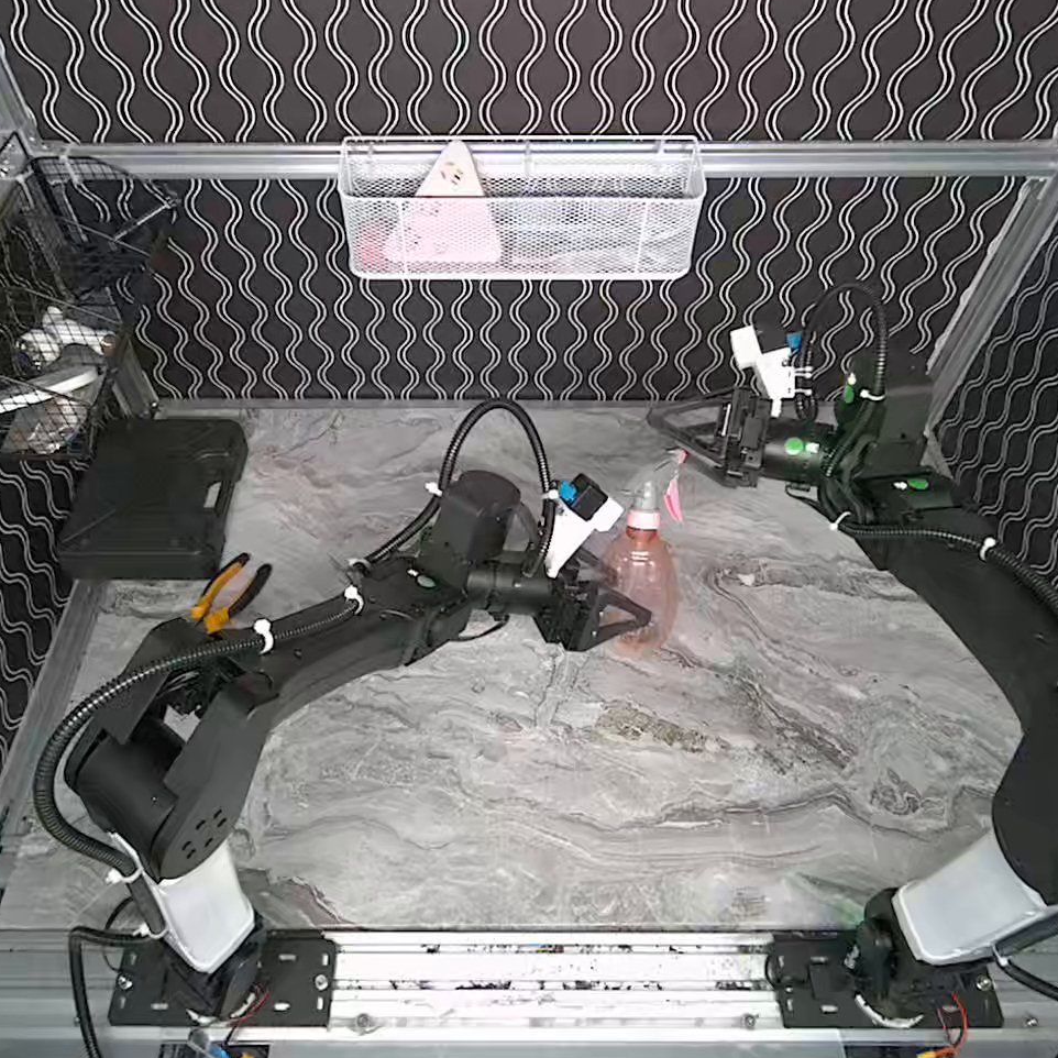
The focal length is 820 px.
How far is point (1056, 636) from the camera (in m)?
0.503
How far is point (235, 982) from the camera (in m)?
0.661
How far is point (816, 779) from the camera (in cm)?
88.5
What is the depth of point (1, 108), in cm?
88.9
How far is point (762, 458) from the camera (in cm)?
71.9
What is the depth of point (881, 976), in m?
0.678
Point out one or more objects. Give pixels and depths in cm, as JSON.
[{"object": "white items in basket", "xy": [62, 362], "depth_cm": 88.5}, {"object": "black wire mesh basket", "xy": [23, 349], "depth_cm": 85.9}, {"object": "pink triangle card", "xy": [445, 218], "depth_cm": 91.6}, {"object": "black plastic case", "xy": [155, 495], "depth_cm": 105.8}]
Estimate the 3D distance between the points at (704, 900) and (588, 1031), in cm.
16.2
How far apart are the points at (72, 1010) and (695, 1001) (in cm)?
55.3
